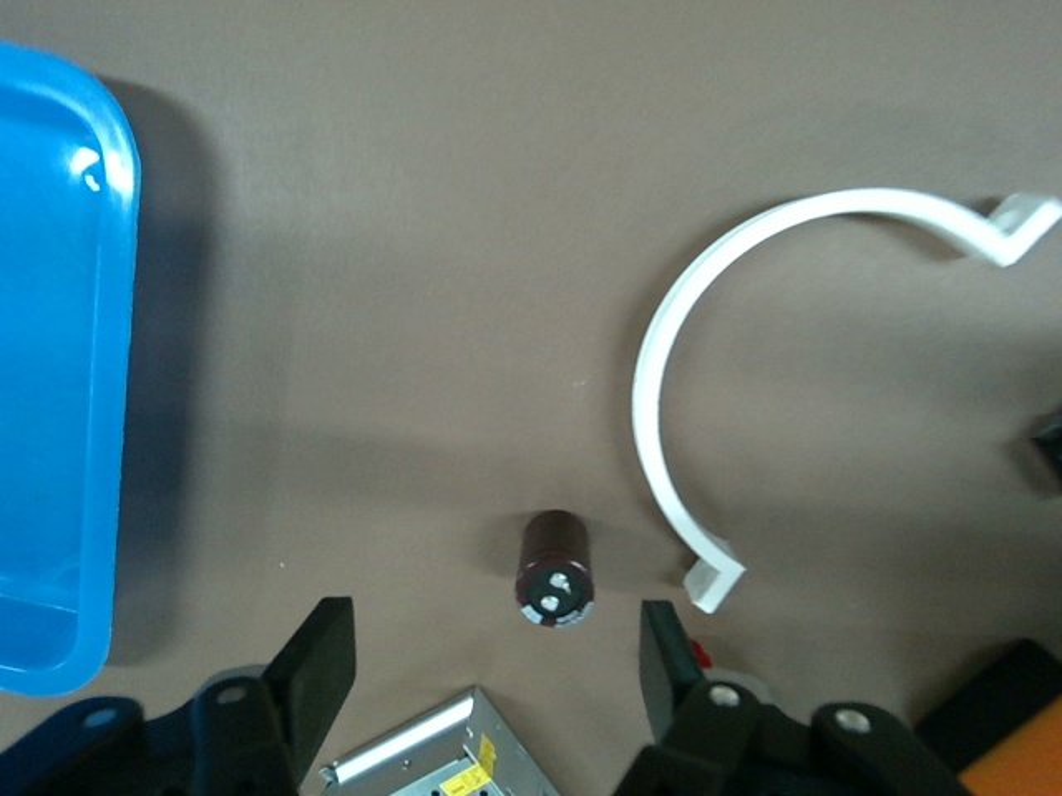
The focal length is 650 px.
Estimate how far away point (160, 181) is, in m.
0.258
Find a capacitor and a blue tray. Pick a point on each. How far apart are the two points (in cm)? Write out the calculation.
Capacitor: pixel (555, 581), depth ≈ 24.0 cm
Blue tray: pixel (68, 150), depth ≈ 25.4 cm
Offset across the image ≈ 25.5 cm
Depth offset = 25.4 - 24.0 = 1.4 cm
Total distance = √(offset across the image² + depth offset²) = √(25.5² + 1.4²) = 25.5 cm
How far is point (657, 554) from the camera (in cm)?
28.6
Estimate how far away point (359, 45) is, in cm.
24.3
